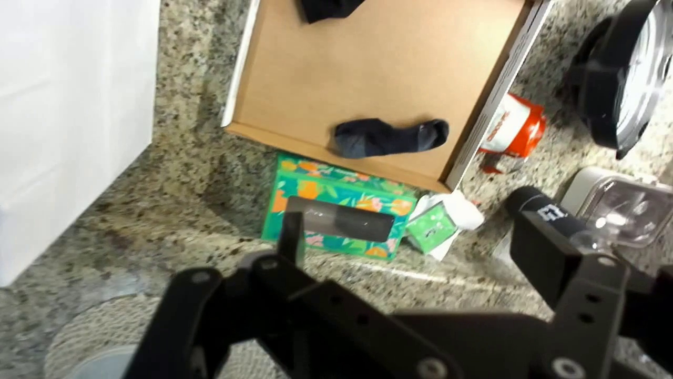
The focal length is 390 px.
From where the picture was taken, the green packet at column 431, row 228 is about 70.8 centimeters away.
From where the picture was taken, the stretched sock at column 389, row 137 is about 63.9 centimeters away.
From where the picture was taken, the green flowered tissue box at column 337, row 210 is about 60.6 centimeters away.
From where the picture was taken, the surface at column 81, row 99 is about 36.3 centimeters away.
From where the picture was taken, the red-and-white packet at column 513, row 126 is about 62.7 centimeters away.
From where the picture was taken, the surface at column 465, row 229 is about 76.5 centimeters away.
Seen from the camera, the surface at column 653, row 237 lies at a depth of 76.4 centimeters.
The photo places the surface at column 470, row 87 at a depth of 63.0 centimeters.
